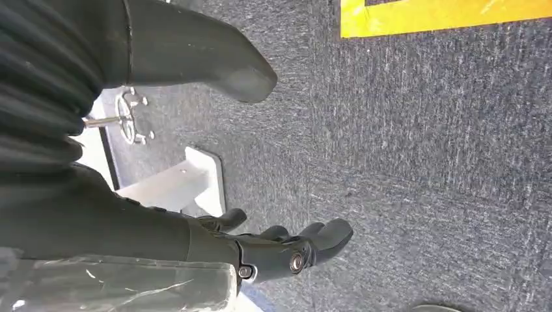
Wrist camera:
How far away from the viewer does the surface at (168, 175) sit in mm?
Approximately 1174 millimetres.
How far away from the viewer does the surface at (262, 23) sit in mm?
Approximately 784 millimetres.
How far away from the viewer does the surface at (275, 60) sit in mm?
Approximately 791 millimetres.
